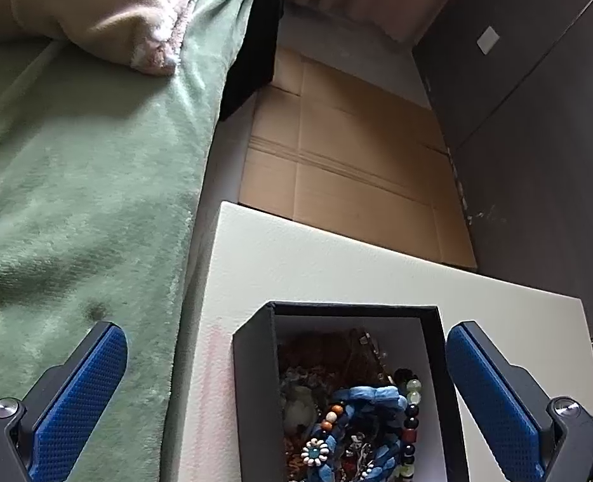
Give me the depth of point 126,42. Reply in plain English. Point 126,42 is at a depth of 25.4 cm.
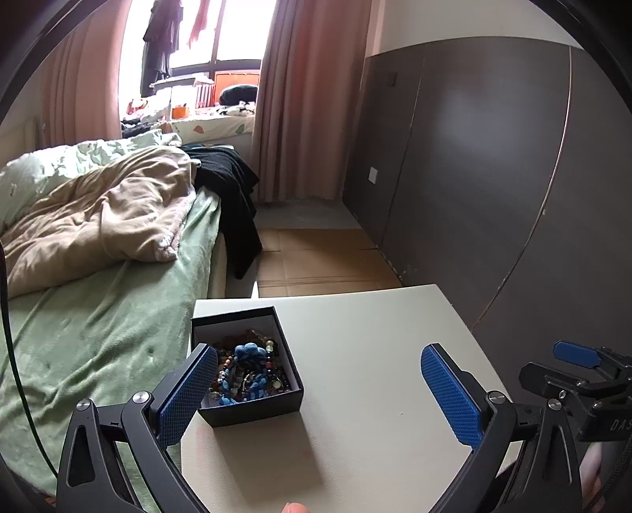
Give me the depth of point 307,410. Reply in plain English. Point 307,410 is at a depth of 24.5 cm.
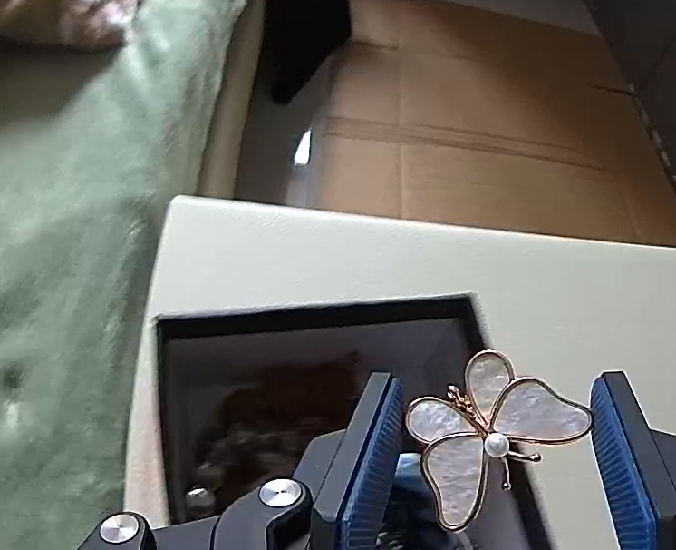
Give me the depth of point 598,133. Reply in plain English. Point 598,133 is at a depth of 100.3 cm.
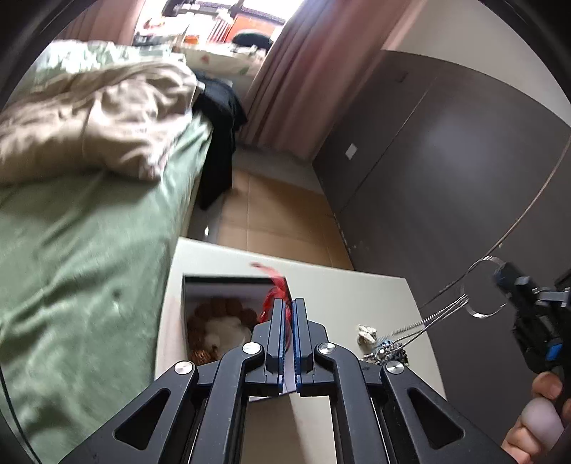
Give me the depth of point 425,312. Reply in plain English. Point 425,312 is at a depth of 66.8 cm.
